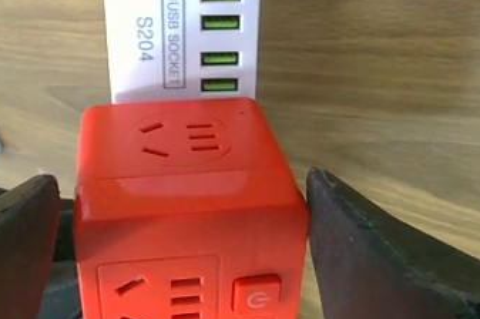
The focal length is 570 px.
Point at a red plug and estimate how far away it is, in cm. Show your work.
Location: (192, 214)
Edges: (76, 245), (307, 221)
Apparent span = √((307 - 76)² + (245 - 221)²) = 232 px
Physical span ≈ 5.6 cm
Distance = focal length × physical span / apparent span = 570 × 5.6 / 232 = 13.8 cm
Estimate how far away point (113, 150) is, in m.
0.153
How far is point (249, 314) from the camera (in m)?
0.149
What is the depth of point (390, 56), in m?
0.202
